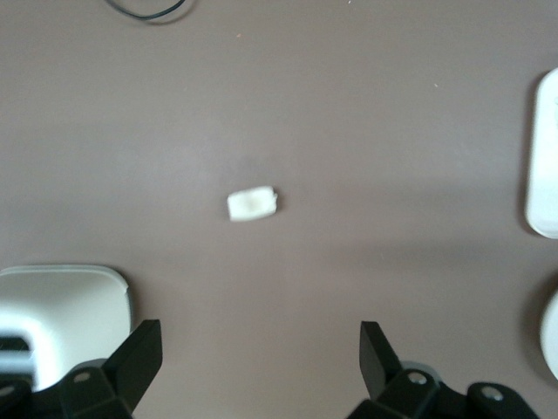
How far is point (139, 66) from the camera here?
480 mm

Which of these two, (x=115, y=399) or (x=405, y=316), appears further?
(x=405, y=316)

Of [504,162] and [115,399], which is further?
[504,162]

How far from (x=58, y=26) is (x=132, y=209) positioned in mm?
281

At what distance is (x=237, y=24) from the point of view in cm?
46.4

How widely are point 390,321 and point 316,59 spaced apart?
0.386 m

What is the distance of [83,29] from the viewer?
0.481 meters

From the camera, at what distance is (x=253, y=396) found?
519mm

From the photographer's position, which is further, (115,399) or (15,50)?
(15,50)

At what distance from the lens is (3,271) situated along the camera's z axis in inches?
20.70

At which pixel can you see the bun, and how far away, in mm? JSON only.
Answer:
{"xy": [252, 204], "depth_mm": 484}

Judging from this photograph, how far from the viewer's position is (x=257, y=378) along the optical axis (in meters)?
0.516

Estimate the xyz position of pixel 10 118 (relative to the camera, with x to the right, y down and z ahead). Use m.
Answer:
(-0.408, -0.142, 0.503)

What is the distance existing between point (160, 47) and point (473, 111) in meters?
0.442

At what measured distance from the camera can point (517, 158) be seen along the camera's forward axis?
0.454 metres

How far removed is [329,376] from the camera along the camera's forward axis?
1.661 ft

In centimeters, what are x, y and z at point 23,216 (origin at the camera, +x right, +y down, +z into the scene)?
(-39.9, 0.4, 51.8)

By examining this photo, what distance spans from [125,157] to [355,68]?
351 millimetres
